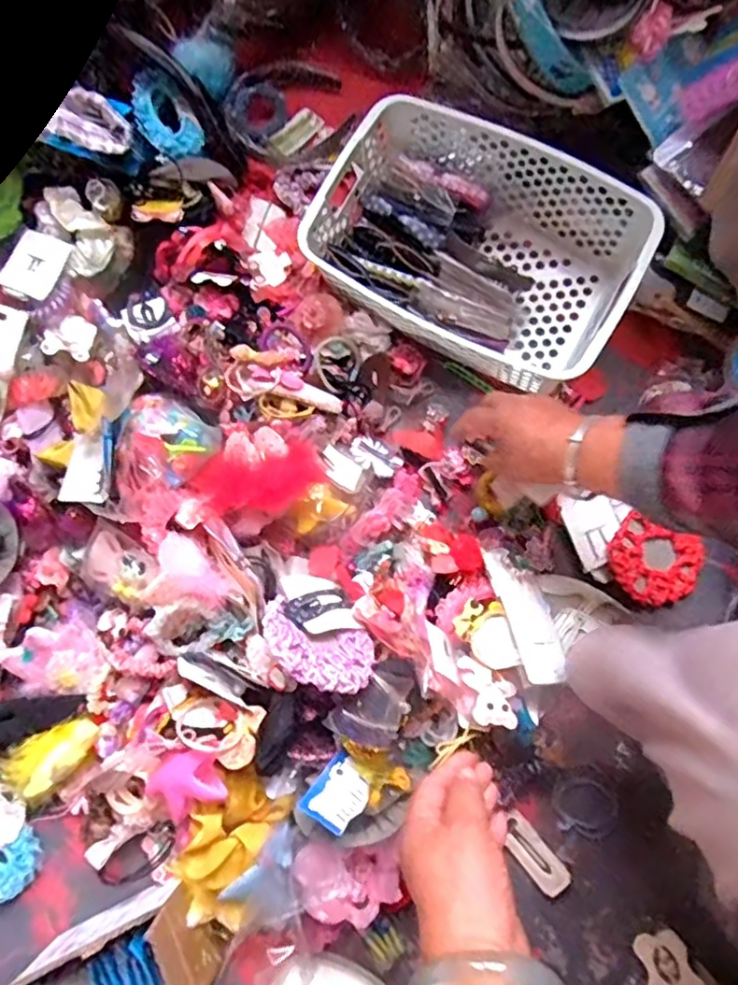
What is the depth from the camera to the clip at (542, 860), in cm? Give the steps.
Opposite edges: (508, 813), (569, 886)
True size across the line of sight ≈ 8.5 cm
Size in pixels = √((569 − 508)² + (886 − 813)²) = 95 px
Focal length ≈ 630 px
Distance = focal length × true size / size in pixels = 630 × 8.5 / 95 = 56.4 cm
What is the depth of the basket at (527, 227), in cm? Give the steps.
Opposite edges: (332, 167), (623, 315)
True size across the line of sight ≈ 31.9 cm
Size in pixels = √((623 − 332)² + (315 − 167)²) = 326 px
Distance = focal length × true size / size in pixels = 630 × 31.9 / 326 = 61.6 cm
